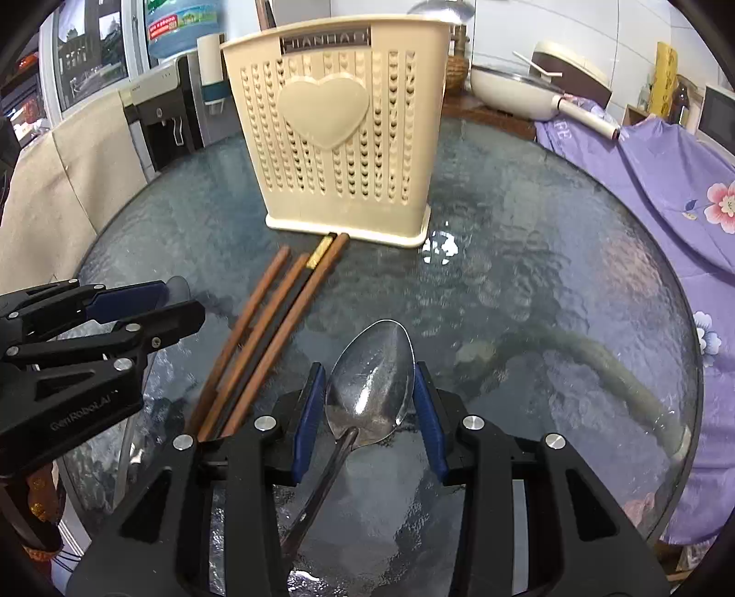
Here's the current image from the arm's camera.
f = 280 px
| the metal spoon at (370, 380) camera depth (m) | 0.11 |
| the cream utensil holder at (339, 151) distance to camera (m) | 0.16 |
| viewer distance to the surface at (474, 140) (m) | 0.39 |
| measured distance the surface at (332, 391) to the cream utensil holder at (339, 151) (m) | 0.14 |
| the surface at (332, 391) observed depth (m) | 0.11 |
